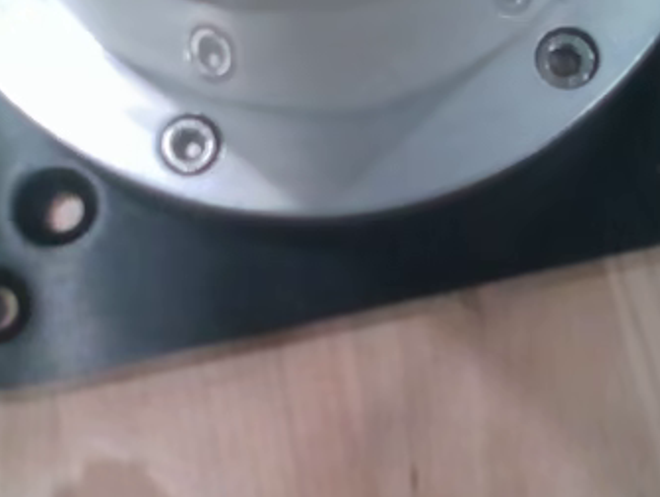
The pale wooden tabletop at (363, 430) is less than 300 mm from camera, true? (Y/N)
Y

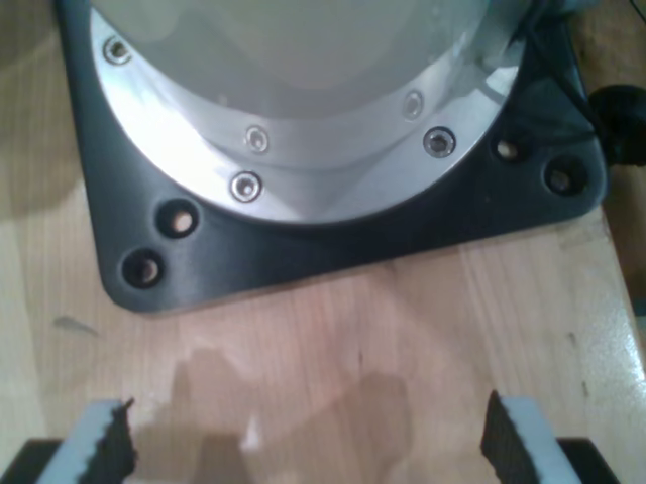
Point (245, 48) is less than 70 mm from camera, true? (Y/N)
N

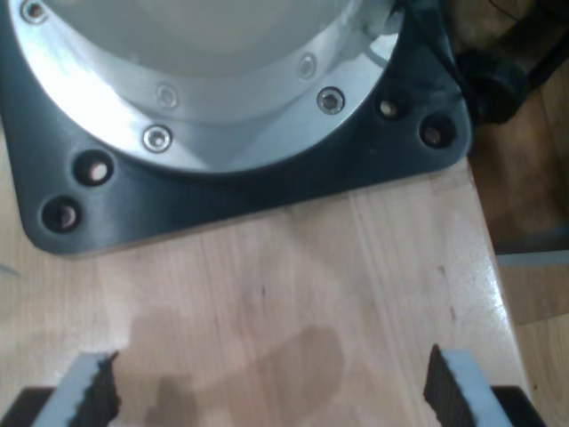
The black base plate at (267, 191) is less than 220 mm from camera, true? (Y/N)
Y

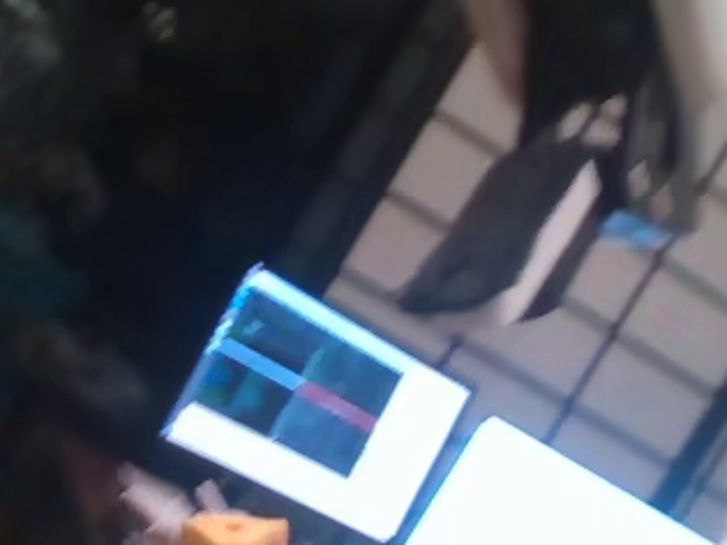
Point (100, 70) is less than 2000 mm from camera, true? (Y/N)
N

